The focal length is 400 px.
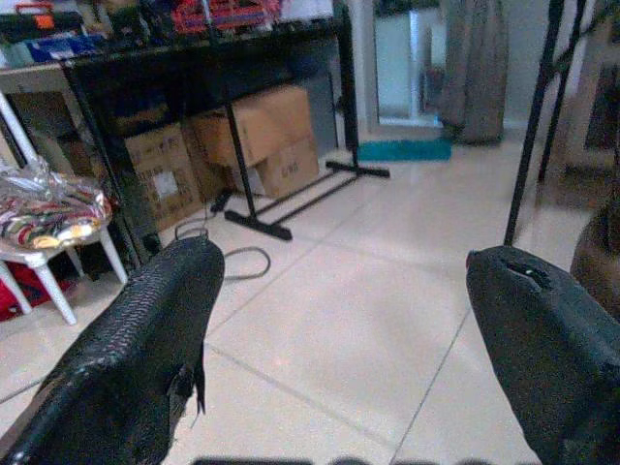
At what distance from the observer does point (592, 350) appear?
6.2 cm

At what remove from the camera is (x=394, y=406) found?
794mm

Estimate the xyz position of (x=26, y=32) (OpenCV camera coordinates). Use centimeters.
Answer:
(-92.9, -63.7, 124.3)

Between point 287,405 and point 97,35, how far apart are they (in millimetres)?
1319

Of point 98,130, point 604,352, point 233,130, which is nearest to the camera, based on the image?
point 604,352

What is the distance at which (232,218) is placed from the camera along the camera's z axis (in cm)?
155.2

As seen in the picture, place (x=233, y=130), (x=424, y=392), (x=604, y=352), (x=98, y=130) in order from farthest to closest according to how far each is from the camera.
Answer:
(x=233, y=130) → (x=98, y=130) → (x=424, y=392) → (x=604, y=352)

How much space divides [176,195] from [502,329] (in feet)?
5.39

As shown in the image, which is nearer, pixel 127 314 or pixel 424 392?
pixel 127 314

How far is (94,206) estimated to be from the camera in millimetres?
1115

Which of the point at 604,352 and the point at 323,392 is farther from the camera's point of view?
the point at 323,392

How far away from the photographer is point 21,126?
1.30 m

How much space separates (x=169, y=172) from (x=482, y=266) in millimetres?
1604

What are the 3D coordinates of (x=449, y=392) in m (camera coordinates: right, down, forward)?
(0.267, 0.327, 0.805)

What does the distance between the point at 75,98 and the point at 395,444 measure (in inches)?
43.59

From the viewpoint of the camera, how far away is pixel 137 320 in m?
0.06

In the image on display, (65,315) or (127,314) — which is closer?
(127,314)

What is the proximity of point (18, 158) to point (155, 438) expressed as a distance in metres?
1.66

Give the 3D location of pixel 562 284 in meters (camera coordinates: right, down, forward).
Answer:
(0.045, 0.010, 0.073)

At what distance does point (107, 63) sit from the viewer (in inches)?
40.88

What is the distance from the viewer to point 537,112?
944mm

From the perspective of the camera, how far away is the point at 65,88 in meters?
1.01

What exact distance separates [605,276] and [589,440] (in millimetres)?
609
